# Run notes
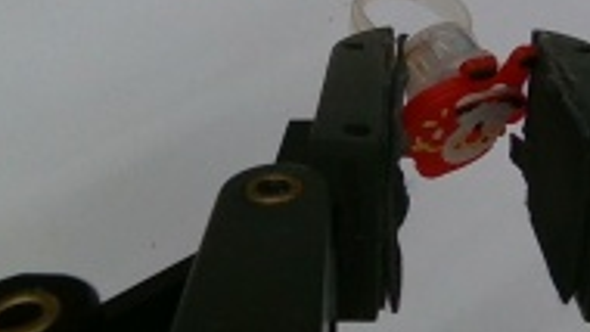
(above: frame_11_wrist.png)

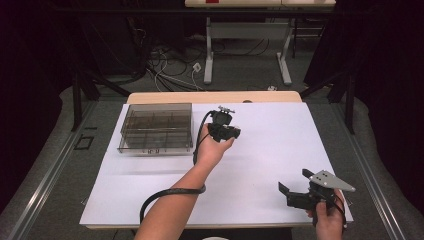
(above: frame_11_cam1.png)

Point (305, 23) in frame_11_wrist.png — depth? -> 0.218 meters
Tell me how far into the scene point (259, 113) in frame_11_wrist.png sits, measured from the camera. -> 0.208 meters
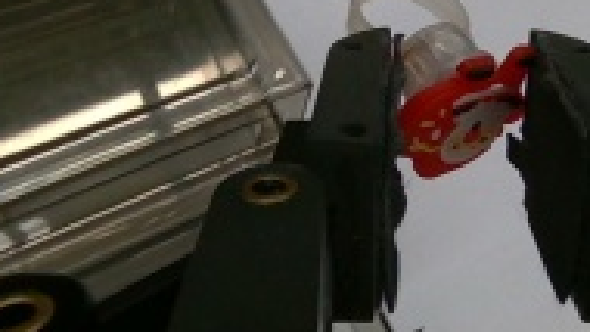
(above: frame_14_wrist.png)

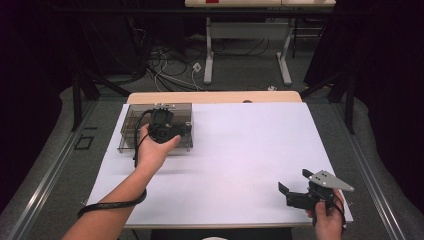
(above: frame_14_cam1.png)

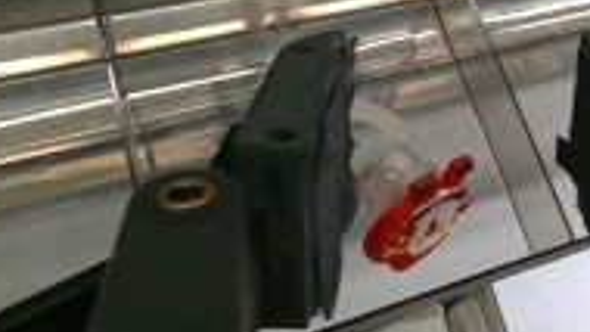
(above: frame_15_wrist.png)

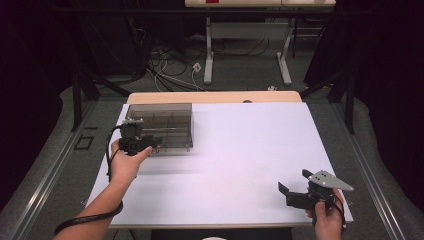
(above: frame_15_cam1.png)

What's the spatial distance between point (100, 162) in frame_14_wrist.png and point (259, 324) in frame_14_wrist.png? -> 0.114 meters
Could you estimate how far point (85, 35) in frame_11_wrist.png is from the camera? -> 0.213 meters
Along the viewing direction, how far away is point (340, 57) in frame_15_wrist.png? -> 0.101 meters
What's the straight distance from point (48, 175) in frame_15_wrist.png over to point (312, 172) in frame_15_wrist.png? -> 0.129 meters
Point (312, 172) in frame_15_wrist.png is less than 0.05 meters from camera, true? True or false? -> false
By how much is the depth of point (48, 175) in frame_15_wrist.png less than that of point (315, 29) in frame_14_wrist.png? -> 0.092 meters
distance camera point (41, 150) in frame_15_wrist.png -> 0.185 meters
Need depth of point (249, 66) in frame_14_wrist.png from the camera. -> 0.165 meters
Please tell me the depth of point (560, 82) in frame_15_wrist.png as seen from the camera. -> 0.219 meters
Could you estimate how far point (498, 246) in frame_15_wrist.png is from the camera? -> 0.202 meters
